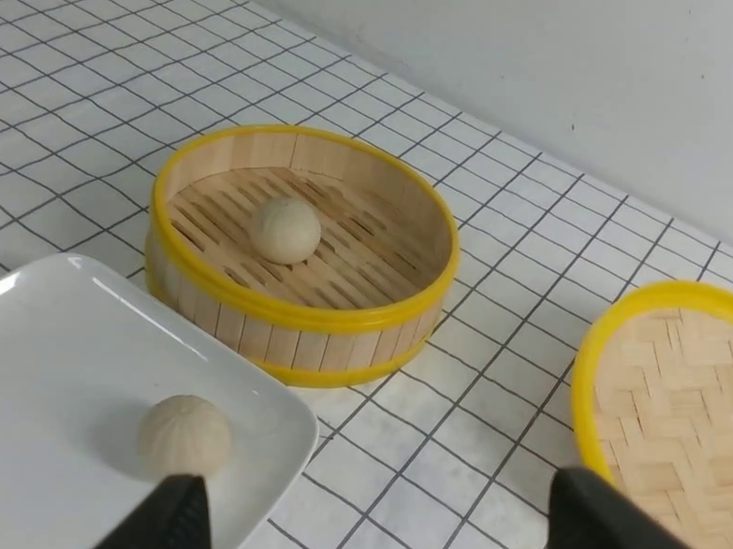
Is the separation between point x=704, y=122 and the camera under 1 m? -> yes
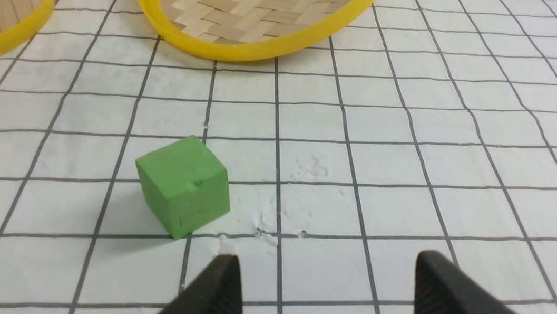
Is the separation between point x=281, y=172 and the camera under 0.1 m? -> no
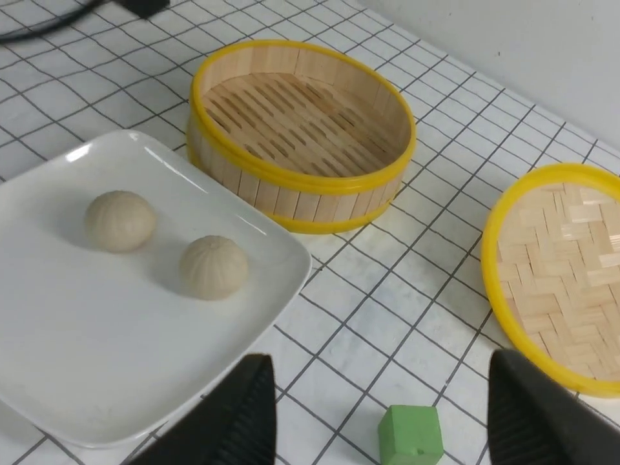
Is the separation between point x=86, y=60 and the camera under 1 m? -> yes
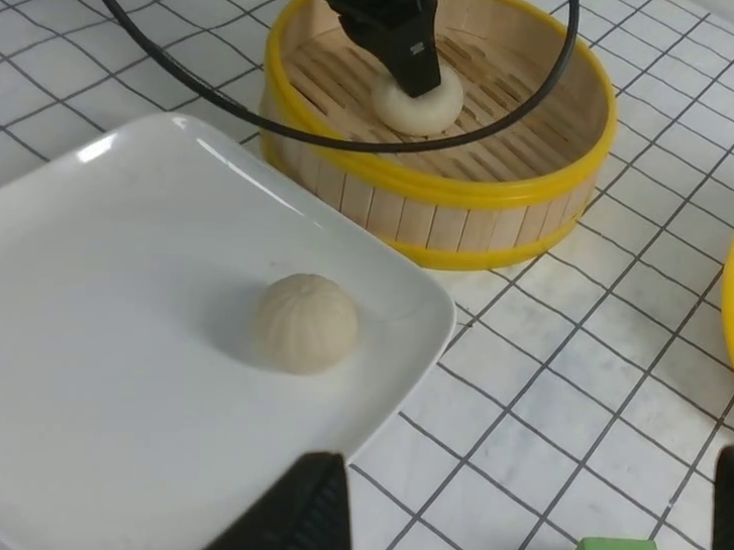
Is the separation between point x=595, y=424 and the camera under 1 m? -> yes
